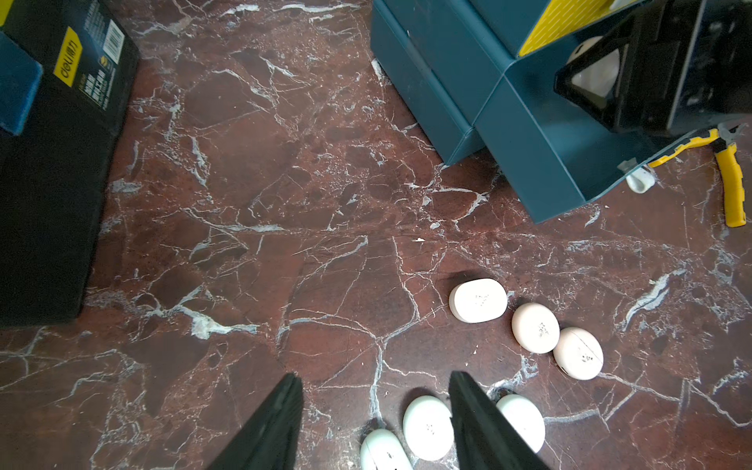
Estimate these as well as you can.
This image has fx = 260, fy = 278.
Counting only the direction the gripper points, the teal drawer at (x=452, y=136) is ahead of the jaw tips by 25.3cm.
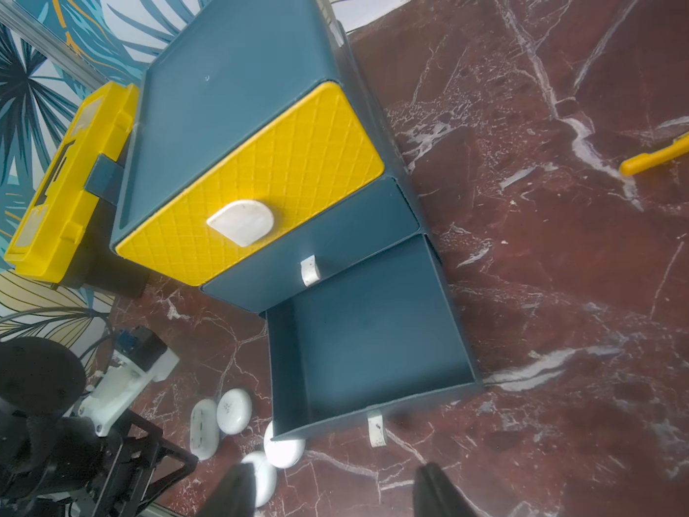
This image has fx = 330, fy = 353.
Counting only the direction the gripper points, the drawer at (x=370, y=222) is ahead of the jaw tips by 18.8cm.
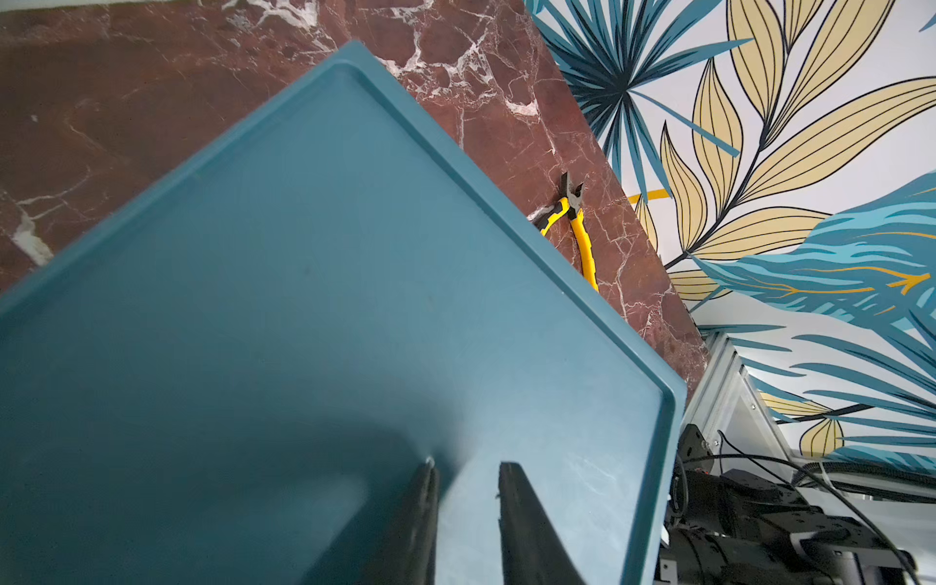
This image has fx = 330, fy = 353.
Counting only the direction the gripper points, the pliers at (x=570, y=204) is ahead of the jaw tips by 41.4cm.
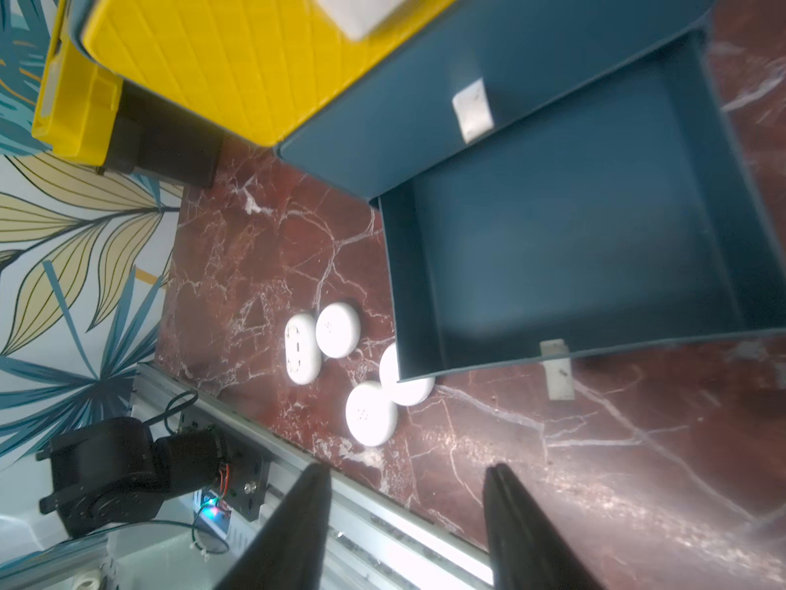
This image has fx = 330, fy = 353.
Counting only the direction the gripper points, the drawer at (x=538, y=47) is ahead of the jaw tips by 9.9cm.
